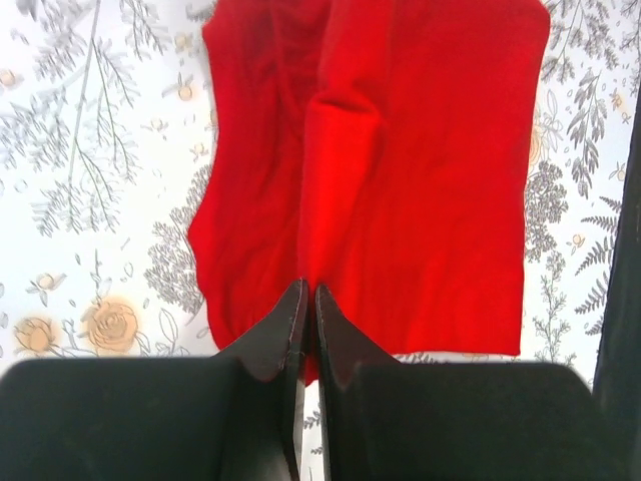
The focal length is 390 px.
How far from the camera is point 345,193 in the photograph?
0.167 meters

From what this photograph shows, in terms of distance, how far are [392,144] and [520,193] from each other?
0.108m

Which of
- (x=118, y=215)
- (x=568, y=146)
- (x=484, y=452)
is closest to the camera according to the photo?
(x=484, y=452)

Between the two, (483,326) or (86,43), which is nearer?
(86,43)

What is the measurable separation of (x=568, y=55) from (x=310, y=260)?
312 millimetres

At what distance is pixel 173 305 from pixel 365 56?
0.171m

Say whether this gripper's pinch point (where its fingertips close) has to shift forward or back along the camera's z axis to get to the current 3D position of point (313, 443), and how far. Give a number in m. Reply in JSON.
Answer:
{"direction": "back", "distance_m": 0.091}

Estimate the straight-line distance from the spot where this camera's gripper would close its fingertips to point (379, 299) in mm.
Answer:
107

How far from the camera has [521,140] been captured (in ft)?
0.916

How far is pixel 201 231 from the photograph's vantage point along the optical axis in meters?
0.237

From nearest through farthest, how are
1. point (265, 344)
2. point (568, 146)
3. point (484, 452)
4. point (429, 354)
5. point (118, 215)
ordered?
point (484, 452) < point (265, 344) < point (118, 215) < point (429, 354) < point (568, 146)

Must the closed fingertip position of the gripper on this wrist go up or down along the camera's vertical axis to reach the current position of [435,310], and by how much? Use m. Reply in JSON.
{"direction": "down", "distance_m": 0.026}

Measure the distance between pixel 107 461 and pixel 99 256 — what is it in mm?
224

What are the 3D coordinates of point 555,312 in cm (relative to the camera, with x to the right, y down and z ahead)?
(18.6, 5.2, 29.8)

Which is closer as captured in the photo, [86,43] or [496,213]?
[86,43]

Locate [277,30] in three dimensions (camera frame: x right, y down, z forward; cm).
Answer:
(-2.2, -13.4, 24.6)

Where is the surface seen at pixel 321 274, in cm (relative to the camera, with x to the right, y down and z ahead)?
(0.3, 1.2, 15.2)

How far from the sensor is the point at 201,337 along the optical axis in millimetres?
235

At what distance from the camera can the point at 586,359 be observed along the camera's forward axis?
30.2cm

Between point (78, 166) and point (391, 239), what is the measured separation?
19.3 centimetres

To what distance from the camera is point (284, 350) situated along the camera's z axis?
83 mm

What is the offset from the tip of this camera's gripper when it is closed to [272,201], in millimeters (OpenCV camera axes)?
(-23, -44, 94)

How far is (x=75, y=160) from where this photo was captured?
22.5cm

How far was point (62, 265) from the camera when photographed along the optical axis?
22.0 centimetres

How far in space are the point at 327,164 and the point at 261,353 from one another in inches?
4.05

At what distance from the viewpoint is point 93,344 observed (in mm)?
221
